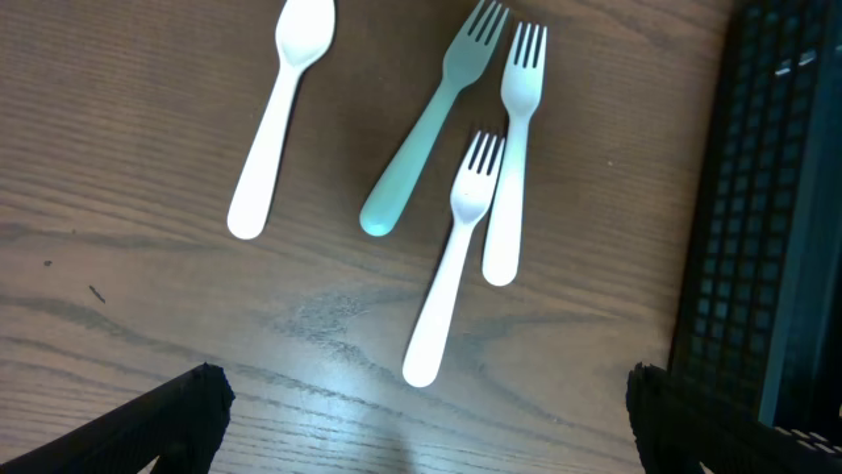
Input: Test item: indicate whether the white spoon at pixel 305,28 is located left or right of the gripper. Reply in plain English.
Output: With respect to the fingers, the white spoon at pixel 305,28 is located on the left.
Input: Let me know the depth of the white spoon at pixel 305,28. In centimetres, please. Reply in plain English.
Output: The estimated depth of the white spoon at pixel 305,28 from the camera is 25.7 cm.
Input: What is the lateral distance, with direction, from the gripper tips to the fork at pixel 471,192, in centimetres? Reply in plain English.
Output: Laterally, the fork at pixel 471,192 lies away from the gripper tips by 3.0 cm to the right.
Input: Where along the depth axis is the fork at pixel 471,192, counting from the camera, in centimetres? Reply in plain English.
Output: The camera sees the fork at pixel 471,192 at a depth of 26.6 cm.
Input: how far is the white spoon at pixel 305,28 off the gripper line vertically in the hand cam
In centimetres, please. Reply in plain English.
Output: The TCP, moving up or down in the tool frame to center on the white spoon at pixel 305,28, needs to go 7.3 cm up.
